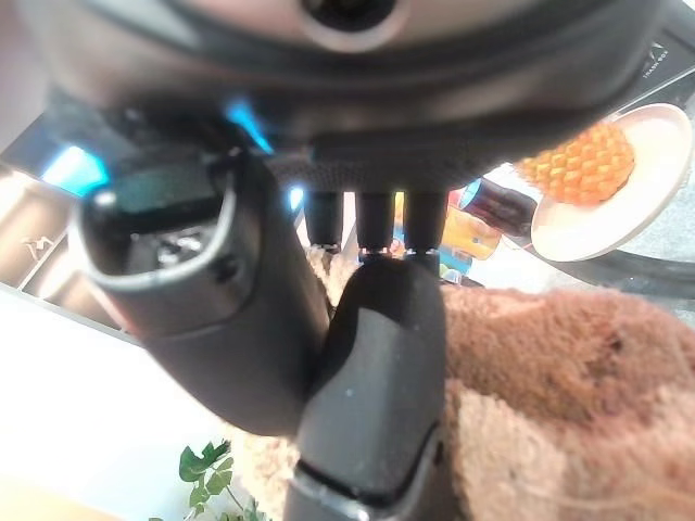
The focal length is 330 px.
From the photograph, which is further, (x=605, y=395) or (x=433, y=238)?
(x=433, y=238)

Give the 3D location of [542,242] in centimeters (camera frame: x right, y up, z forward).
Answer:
(23.3, 3.2, 39.5)

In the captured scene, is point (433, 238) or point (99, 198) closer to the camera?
point (99, 198)

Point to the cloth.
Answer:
(565, 402)

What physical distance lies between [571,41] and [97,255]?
0.082m

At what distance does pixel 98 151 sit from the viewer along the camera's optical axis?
0.062 m

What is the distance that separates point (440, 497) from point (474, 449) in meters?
0.013

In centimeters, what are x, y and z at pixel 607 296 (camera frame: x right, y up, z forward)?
(6.7, -0.7, 8.5)

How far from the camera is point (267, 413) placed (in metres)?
0.072

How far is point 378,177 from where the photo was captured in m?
0.078

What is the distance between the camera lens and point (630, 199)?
12.41 inches

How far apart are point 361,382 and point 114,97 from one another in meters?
0.070

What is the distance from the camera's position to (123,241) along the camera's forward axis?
62mm

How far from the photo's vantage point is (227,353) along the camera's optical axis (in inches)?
2.48

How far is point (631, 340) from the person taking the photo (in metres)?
0.076

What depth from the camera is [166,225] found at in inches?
2.38

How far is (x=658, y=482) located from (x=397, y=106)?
0.087 m
